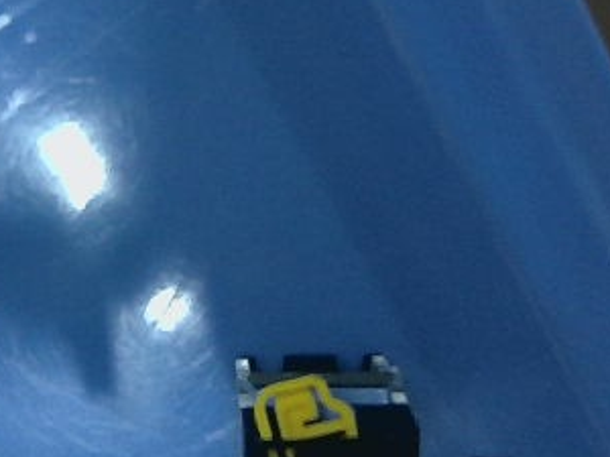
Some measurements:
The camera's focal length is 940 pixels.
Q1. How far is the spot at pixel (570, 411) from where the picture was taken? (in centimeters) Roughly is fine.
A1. 21 centimeters

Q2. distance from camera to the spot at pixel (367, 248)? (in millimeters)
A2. 195 millimeters

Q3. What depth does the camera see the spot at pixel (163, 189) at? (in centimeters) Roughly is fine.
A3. 19 centimeters

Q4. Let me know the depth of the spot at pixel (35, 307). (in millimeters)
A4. 189 millimeters

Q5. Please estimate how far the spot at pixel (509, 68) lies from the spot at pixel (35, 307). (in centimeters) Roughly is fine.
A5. 10 centimeters

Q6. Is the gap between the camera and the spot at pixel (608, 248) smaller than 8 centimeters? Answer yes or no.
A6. No

